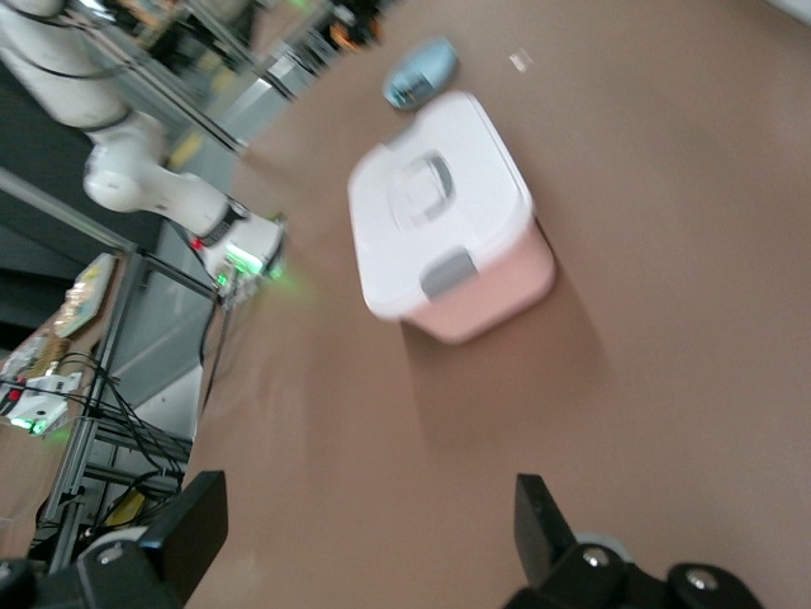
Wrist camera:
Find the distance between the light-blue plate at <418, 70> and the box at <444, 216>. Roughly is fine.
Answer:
66 cm
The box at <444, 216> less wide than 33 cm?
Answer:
yes
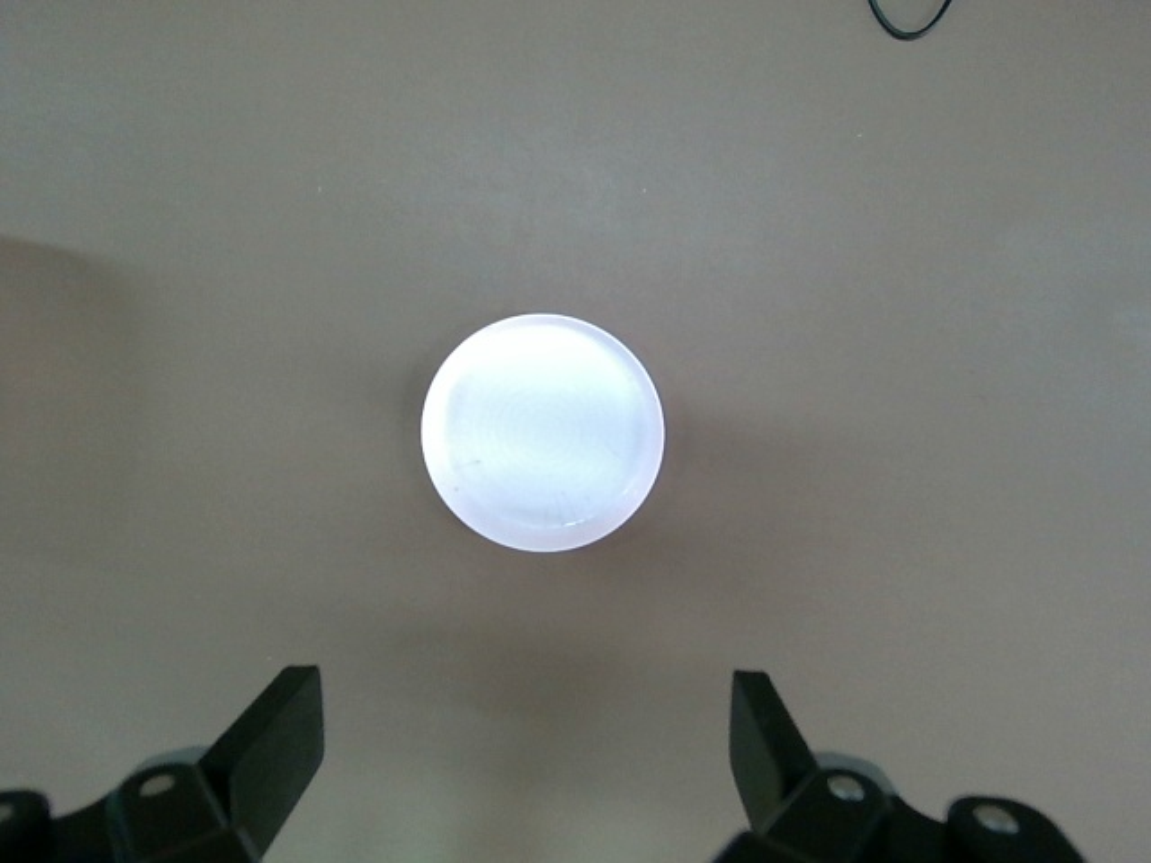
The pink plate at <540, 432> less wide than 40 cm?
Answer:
yes
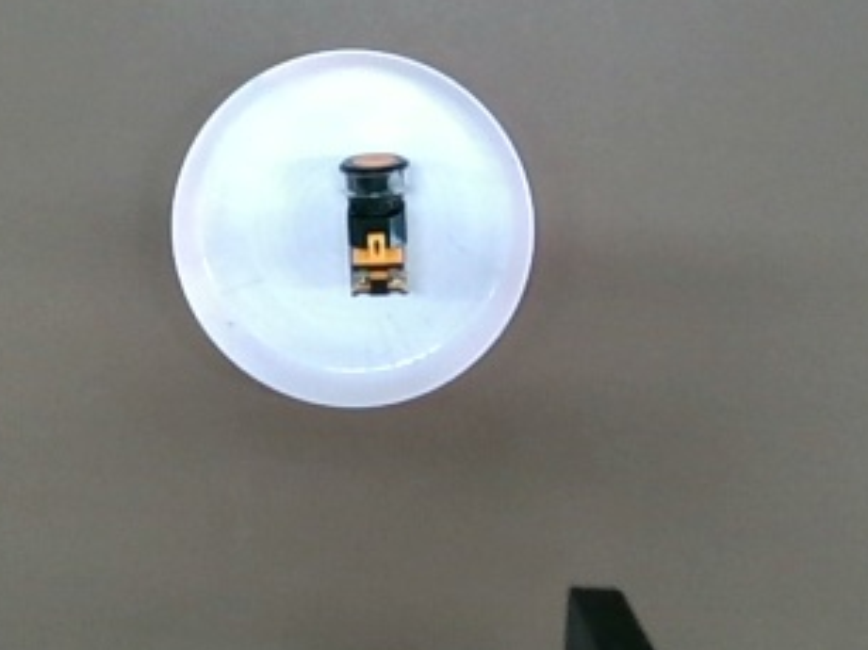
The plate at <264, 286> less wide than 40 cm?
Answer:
yes
